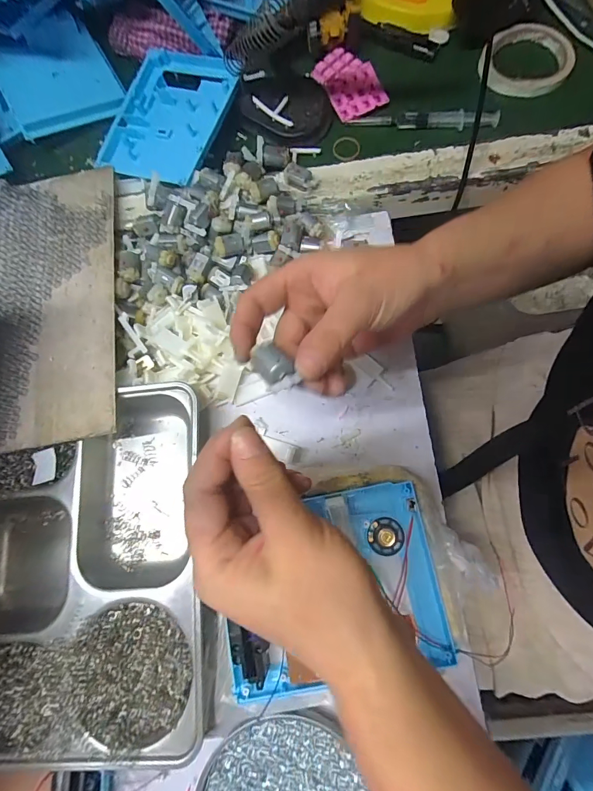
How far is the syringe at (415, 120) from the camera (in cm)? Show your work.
Edge pixels: (348, 125), (500, 116)
Actual size ~ 16.7 cm
Size in pixels = sqrt((500 - 348)**2 + (125 - 116)**2) = 152 px
Focal length ~ 380 px
Distance = focal length * actual size / size in pixels = 380 * 16.7 / 152 = 41.8 cm
